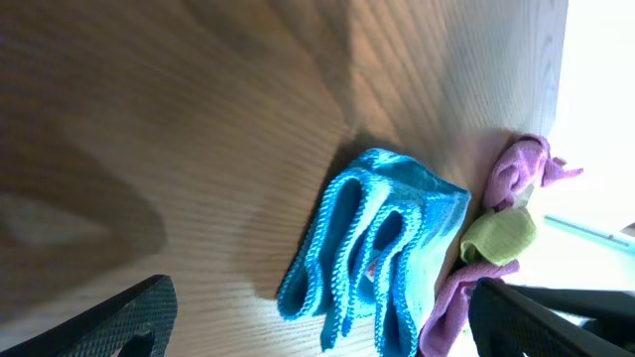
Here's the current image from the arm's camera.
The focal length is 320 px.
- gripper advance to level with the green cloth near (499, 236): 28.7 cm
- sideways move to the green cloth: right 24.4 cm
